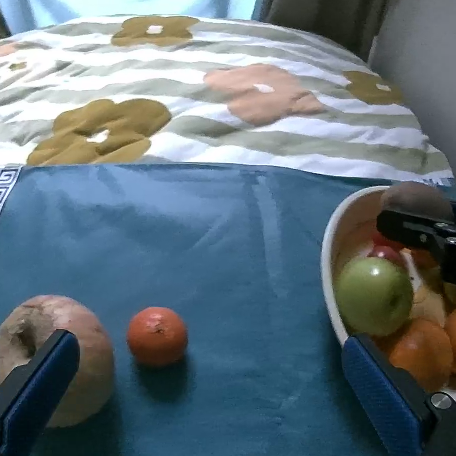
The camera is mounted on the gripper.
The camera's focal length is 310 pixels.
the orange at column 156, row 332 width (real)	3.6 cm
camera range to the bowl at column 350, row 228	24.1 cm
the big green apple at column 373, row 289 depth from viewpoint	16.8 cm
